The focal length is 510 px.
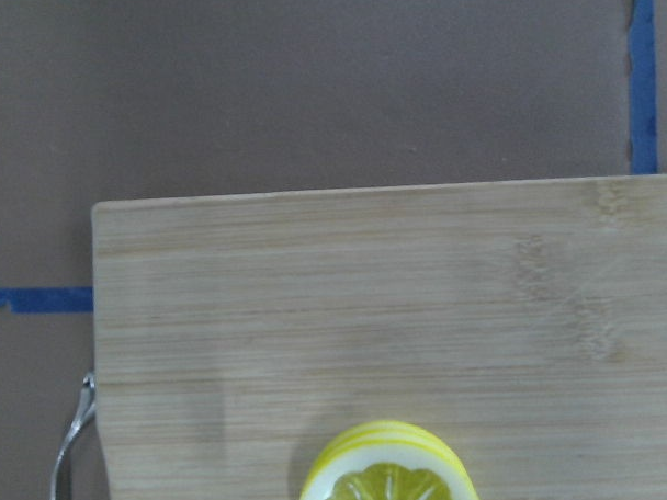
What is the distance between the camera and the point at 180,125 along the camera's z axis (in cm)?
20.1

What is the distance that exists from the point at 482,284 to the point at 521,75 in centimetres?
8.4

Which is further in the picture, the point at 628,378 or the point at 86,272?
the point at 86,272

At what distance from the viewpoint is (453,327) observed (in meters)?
0.18

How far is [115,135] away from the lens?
0.662 ft

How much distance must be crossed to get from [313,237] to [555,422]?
0.354 feet

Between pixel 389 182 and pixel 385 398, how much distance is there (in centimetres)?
8.1

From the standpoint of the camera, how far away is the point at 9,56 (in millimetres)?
204

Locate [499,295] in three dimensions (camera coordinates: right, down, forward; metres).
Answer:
(0.059, 0.016, 0.179)

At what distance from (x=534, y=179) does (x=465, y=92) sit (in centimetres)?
4.3

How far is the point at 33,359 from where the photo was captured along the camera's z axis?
201 millimetres

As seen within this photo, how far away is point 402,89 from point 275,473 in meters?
0.15

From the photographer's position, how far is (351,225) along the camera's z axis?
7.16 inches

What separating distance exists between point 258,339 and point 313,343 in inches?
0.78

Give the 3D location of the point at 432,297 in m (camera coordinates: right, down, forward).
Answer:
(0.035, 0.017, 0.180)

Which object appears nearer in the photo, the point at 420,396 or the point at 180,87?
the point at 420,396

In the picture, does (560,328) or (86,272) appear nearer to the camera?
(560,328)

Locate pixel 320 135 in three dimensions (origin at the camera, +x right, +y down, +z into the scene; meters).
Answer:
(-0.005, -0.045, 0.198)

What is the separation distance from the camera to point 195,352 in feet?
0.60

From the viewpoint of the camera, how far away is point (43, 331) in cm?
20.1

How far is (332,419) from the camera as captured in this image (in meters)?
0.18
